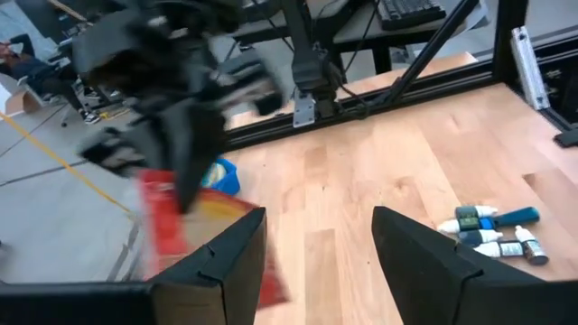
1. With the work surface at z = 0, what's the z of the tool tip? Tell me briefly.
The tool tip's height over the work surface is 290 mm.
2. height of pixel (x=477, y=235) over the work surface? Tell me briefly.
Relative to the work surface, the height of pixel (x=477, y=235) is 18 mm.
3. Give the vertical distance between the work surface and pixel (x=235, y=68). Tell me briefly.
Pixel (x=235, y=68) is 298 mm above the work surface.
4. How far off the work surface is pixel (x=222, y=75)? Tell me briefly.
Pixel (x=222, y=75) is 297 mm above the work surface.
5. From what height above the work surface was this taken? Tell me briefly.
The camera is 376 mm above the work surface.
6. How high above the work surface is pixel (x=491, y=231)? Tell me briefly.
Measured up from the work surface, pixel (x=491, y=231) is at 17 mm.
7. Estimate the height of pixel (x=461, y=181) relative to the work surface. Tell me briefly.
Pixel (x=461, y=181) is 0 mm above the work surface.
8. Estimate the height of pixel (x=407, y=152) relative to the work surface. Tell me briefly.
Pixel (x=407, y=152) is 0 mm above the work surface.
